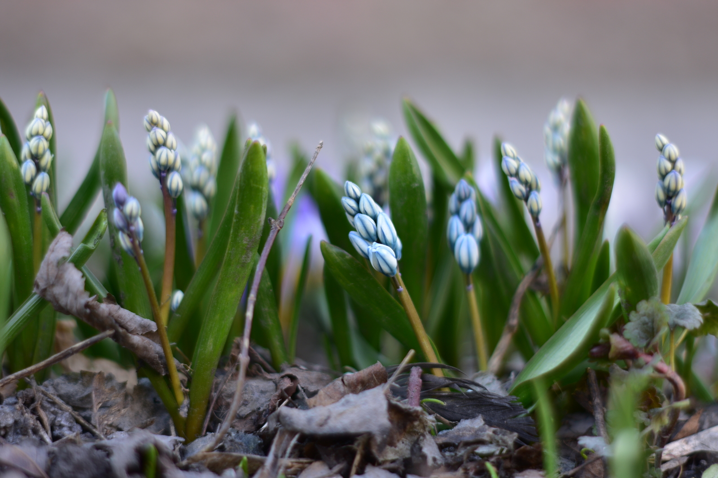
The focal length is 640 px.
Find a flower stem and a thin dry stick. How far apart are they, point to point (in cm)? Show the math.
Flower stem: pixel (159, 322), depth ≈ 21.3 cm
Thin dry stick: pixel (253, 301), depth ≈ 20.5 cm
Gap in the image plane ≈ 3.4 cm
Depth gap = 21.3 - 20.5 = 0.8 cm
Straight-line distance = sqrt(gap in the image plane^2 + depth gap^2) = sqrt(3.4^2 + 0.8^2) = 3.5 cm
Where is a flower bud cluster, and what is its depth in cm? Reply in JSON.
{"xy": [371, 230], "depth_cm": 21.8}
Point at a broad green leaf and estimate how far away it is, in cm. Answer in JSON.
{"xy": [229, 281], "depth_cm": 21.9}
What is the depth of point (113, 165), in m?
0.224
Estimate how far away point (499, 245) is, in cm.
26.0
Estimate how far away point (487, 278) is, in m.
0.268
